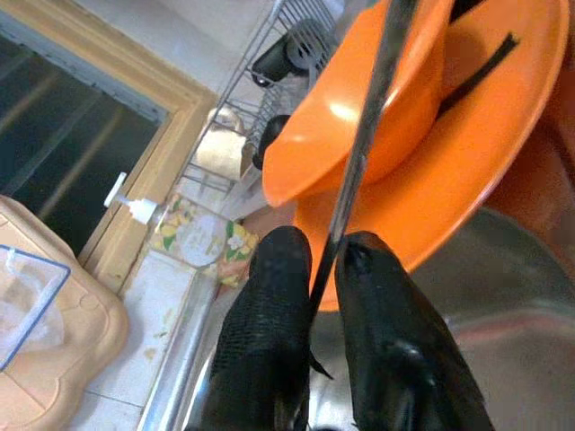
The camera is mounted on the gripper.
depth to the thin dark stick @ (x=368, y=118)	7.3 centimetres
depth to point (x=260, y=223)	49.7 centimetres
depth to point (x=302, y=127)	33.8 centimetres
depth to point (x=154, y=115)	72.5 centimetres
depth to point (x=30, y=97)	62.0 centimetres
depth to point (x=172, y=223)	42.7 centimetres
